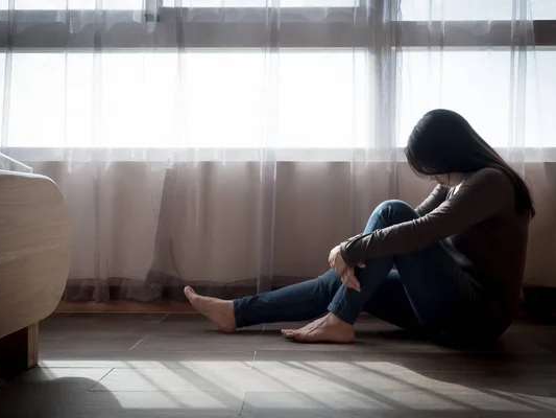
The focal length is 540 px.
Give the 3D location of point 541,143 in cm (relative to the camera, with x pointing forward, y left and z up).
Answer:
(212, -104, 26)

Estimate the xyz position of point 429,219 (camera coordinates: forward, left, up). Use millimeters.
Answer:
(1359, -380, -28)

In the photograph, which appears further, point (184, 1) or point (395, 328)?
point (184, 1)

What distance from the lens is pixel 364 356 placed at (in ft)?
4.61

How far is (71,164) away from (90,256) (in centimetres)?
38

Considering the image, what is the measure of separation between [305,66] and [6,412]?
5.42 feet

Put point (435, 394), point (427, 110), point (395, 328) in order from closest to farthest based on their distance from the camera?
point (435, 394)
point (395, 328)
point (427, 110)

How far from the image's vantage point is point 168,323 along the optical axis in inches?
74.5

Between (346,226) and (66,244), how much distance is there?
45.5 inches

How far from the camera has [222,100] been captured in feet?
7.20

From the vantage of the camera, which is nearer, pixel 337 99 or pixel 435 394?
pixel 435 394

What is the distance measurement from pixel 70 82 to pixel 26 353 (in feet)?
4.23

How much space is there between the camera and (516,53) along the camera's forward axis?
2113mm

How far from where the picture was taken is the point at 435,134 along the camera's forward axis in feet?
4.63

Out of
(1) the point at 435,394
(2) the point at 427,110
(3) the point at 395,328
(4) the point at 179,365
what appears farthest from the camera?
(2) the point at 427,110

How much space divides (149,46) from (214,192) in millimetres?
648

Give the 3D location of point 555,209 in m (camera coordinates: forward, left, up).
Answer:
(2.12, -1.09, 0.00)

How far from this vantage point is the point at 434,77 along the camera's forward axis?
2.14m

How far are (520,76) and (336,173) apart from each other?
801mm

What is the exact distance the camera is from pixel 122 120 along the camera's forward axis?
7.21 feet

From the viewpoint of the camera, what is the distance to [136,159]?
86.8 inches

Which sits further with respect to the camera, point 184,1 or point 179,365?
point 184,1

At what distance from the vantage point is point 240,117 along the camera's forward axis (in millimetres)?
2190
